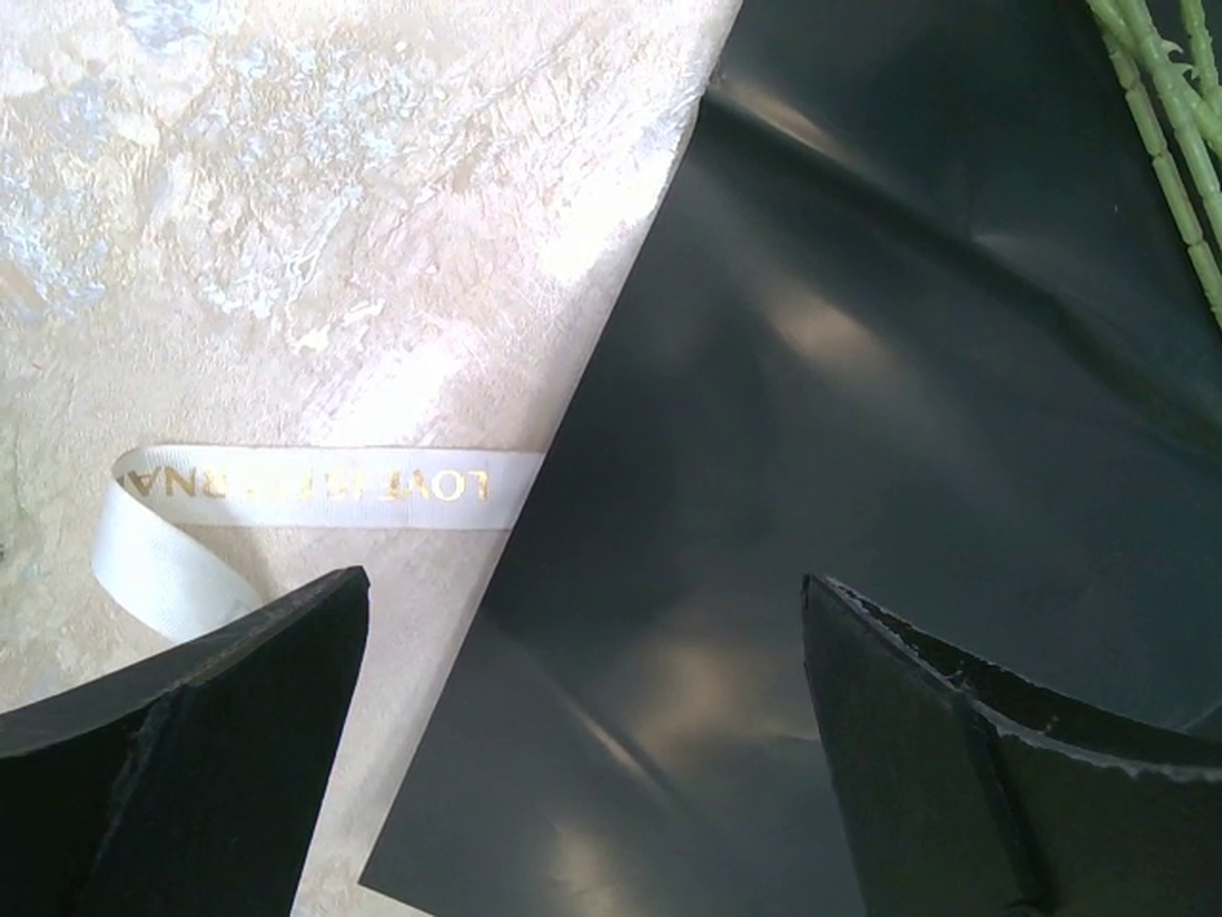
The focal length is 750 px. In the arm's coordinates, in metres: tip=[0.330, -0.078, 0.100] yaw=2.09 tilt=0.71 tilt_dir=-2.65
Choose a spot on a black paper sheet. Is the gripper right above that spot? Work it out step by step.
Black paper sheet: at (905, 362)
Going straight down, the gripper lands at: (588, 505)
Offset right in the image ~ 0.099 m
Offset up in the image ~ 0.045 m
Image right, in the arm's axes = (cos(yaw), sin(yaw)) = (cos(2.09), sin(2.09)) = (-0.496, 0.868)
Image up, in the arm's axes = (-sin(yaw), cos(yaw)) = (-0.868, -0.496)
Move = offset right * image right + offset up * image up = 0.099 * (-0.496, 0.868) + 0.045 * (-0.868, -0.496) = (-0.088, 0.064) m
Target = tip + move = (0.330, -0.078) + (-0.088, 0.064) = (0.242, -0.014) m
Length of the move = sqrt((-0.088)**2 + 0.064**2) = 0.109 m
Lined up (within 0.02 m)? 0.109 >= 0.02, so no
